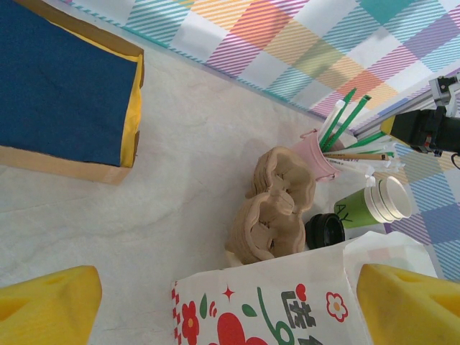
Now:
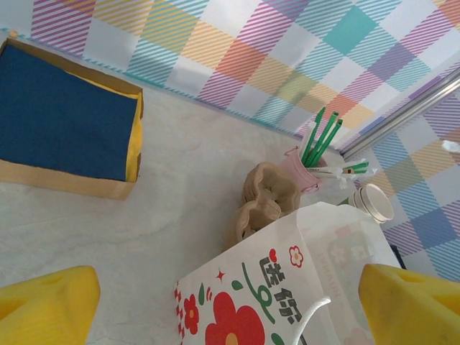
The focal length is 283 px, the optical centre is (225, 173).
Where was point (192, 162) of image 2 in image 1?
[198, 140]
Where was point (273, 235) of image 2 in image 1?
[304, 267]
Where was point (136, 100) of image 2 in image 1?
[135, 63]
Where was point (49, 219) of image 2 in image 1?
[28, 207]
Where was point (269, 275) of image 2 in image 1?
[294, 314]
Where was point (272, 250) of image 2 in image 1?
[301, 285]
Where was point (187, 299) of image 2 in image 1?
[187, 305]
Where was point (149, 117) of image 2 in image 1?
[150, 83]
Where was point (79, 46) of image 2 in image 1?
out of view
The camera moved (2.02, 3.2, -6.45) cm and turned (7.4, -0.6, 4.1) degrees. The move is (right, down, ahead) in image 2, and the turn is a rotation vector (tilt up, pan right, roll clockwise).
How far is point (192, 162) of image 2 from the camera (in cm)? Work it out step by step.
In image 1: (198, 140)
Lens distortion: small
Corrected for the turn = (198, 140) rotated by (-7.4, 0.6, -4.1) degrees = (200, 179)
Disparity in y = 179 − 162 = 17 px
Pixels from centre = 179 − 173 = 6 px
Depth = (focal length × move down − pixels from centre × move ahead) / disparity = (283 × 3.2 − 6 × (-6.45)) / 17 = (905.6 − (-38.7)) / 17 = 944.3 / 17 = 55.5 cm
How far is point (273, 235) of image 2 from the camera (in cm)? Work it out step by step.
In image 1: (304, 267)
Lens distortion: small
Corrected for the turn = (304, 267) rotated by (-7.4, 0.6, -4.1) degrees = (320, 304)
Disparity in y = 304 − 235 = 69 px
Pixels from centre = 304 − 173 = 131 px
Depth = (focal length × move down − pixels from centre × move ahead) / disparity = (283 × 3.2 − 131 × (-6.45)) / 69 = (905.6 − (-844.95)) / 69 = 1750.55 / 69 = 25.4 cm
